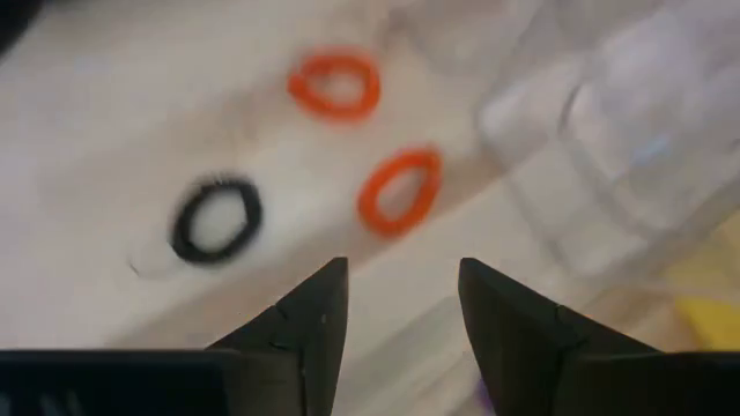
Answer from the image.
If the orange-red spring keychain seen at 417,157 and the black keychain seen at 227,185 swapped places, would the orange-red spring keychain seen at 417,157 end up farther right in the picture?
no

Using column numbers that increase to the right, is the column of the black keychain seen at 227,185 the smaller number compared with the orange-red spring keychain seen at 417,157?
yes

